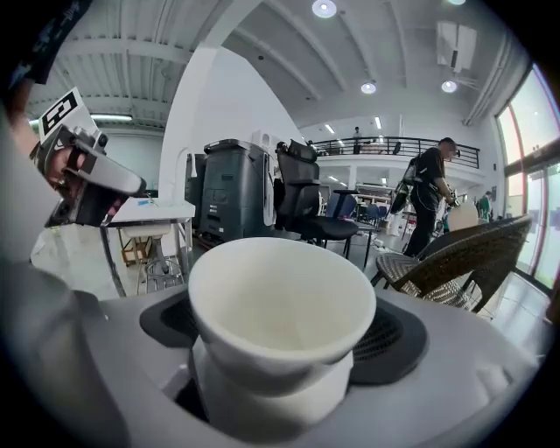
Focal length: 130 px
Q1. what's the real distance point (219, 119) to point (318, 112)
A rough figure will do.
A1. 562 cm

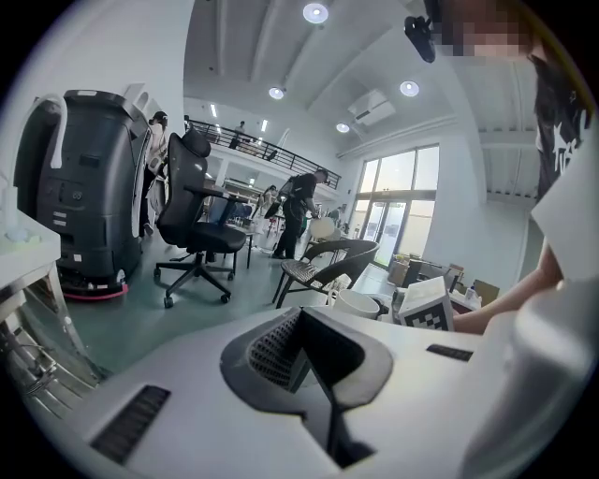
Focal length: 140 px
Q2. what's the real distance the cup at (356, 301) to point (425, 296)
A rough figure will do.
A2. 14 cm

